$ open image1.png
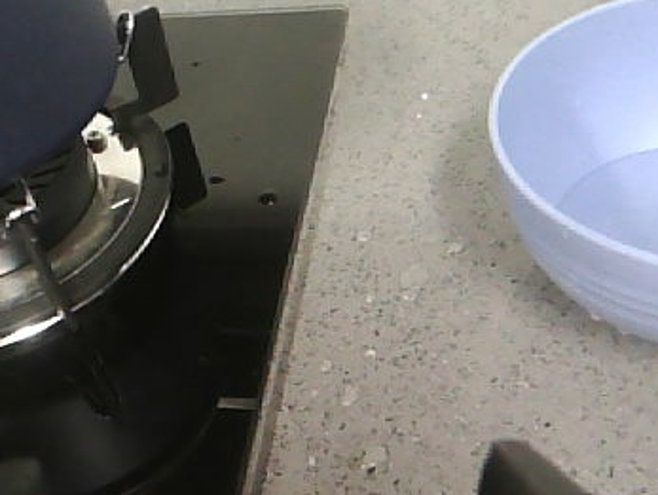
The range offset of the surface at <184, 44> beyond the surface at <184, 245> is 5 inches.
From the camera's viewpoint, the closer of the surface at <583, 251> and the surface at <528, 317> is the surface at <583, 251>.
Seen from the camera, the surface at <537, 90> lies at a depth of 14 inches.
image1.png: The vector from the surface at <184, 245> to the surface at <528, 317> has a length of 6 inches.
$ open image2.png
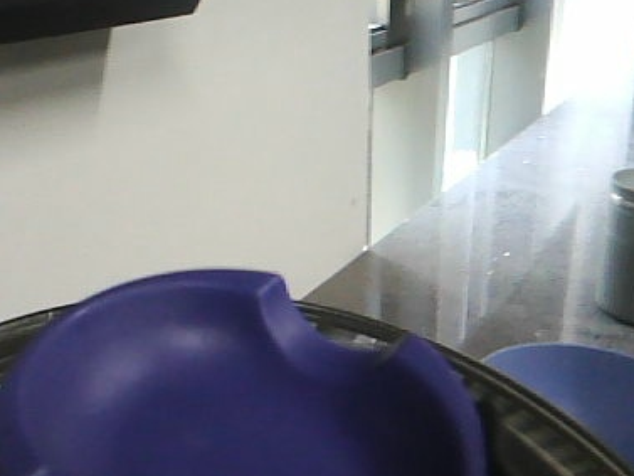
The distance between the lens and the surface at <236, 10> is 23 inches.
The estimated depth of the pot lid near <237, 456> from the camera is 4 inches.
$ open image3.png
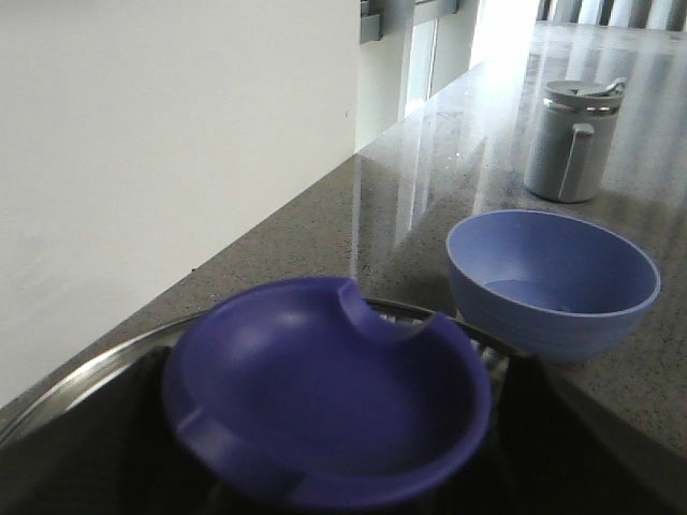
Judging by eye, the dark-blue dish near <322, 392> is 4 inches from the camera.
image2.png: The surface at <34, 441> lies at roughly 4 inches from the camera.
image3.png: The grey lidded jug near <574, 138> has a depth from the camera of 23 inches.
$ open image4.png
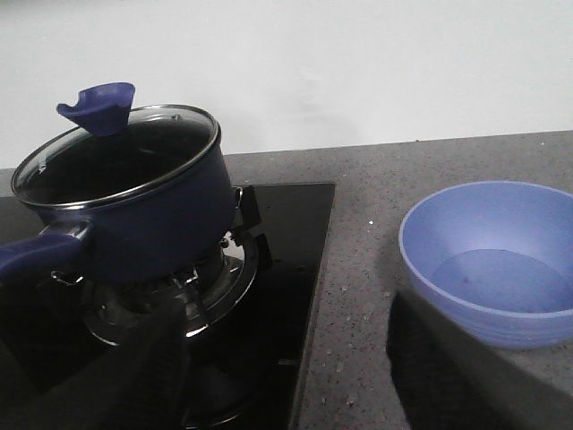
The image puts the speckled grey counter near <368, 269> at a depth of 16 inches.
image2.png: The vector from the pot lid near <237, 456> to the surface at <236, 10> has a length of 20 inches.
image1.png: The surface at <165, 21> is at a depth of 21 inches.
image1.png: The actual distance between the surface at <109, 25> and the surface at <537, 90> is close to 7 inches.
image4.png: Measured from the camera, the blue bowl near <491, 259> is 15 inches away.
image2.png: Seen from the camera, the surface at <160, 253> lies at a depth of 22 inches.
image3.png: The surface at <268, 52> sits 19 inches from the camera.
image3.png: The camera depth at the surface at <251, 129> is 20 inches.
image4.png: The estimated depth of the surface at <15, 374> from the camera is 15 inches.
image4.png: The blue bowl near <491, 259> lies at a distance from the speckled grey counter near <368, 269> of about 4 inches.
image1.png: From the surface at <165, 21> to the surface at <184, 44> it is 1 inch.
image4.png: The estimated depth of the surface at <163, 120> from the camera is 16 inches.
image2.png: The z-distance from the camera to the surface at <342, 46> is 29 inches.
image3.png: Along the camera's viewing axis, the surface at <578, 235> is 17 inches out.
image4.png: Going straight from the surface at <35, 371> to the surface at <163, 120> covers 10 inches.
